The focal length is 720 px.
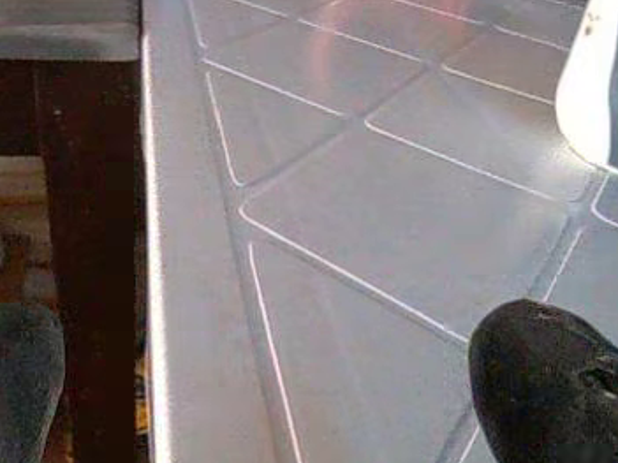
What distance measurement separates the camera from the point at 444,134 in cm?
33.9

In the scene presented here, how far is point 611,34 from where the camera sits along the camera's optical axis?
30.7 cm

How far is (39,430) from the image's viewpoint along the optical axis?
8.9cm

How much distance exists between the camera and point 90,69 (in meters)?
0.40

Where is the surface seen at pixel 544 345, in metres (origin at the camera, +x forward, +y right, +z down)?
(0.091, 0.029, 0.014)

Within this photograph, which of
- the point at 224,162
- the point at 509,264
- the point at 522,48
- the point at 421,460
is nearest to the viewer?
the point at 421,460

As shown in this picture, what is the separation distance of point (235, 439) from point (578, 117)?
22.8cm

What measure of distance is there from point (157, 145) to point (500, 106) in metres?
0.18

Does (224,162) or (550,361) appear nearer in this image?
(550,361)

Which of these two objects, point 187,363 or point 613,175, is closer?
point 187,363

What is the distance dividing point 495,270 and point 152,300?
4.60 inches

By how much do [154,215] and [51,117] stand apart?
20.0 centimetres

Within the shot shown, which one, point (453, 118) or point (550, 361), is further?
point (453, 118)

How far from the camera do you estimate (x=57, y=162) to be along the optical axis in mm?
438

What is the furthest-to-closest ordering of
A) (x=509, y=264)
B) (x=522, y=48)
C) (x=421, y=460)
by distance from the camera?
1. (x=522, y=48)
2. (x=509, y=264)
3. (x=421, y=460)

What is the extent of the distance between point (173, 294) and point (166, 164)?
0.08 meters

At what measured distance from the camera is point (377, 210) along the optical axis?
274 millimetres

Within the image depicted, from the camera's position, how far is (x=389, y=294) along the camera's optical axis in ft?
0.76

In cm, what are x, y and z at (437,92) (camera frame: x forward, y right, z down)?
(38.5, 6.5, -7.1)

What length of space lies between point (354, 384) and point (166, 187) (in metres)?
0.12

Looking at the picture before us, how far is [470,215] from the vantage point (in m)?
0.28

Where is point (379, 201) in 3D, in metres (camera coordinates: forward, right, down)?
(0.280, 0.026, -0.011)

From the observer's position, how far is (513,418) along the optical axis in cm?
9.3
